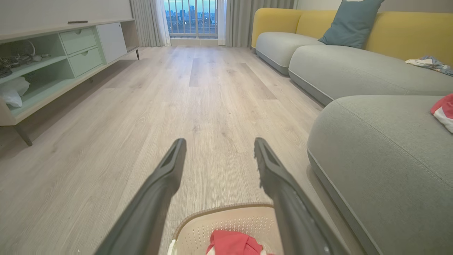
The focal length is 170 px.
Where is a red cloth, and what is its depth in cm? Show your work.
Position in the image: (231, 243)
Opposite edges: (210, 242), (257, 242)
Size in pixels = 257 - 210 = 47 px
Physical size: about 12.2 cm
Distance from the camera = focal length * physical size / size in pixels = 170 * 12.2 / 47 = 44.1 cm
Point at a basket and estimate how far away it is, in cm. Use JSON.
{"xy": [247, 219], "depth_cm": 46.7}
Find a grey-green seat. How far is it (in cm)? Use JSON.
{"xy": [381, 143], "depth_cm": 39.7}
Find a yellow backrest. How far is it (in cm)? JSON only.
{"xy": [411, 34], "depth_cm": 112.8}
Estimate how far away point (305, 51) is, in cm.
148.1
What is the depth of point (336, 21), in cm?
165.0
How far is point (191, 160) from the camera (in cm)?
78.5
